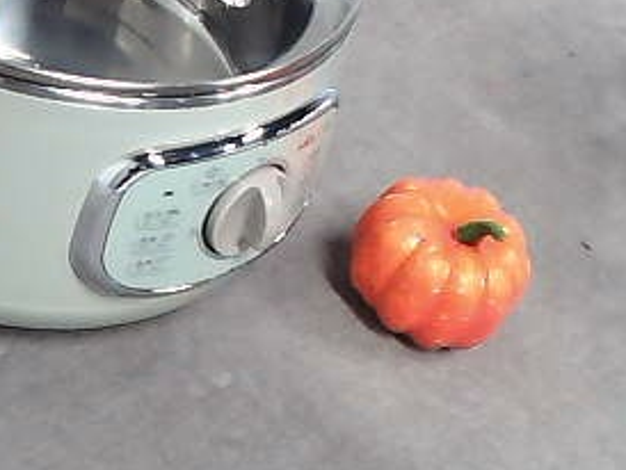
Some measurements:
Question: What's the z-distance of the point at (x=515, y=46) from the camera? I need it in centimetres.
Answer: 70.4 cm

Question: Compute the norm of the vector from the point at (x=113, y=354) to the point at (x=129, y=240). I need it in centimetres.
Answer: 8.3 cm

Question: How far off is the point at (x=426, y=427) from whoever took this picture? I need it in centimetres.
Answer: 46.1 cm

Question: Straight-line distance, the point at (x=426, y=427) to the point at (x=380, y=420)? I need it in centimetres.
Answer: 2.2 cm

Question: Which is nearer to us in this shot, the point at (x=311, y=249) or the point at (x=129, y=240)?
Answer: the point at (x=129, y=240)

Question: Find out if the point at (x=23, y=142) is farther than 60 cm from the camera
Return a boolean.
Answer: false

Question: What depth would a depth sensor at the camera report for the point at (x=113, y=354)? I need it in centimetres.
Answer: 43.5 cm

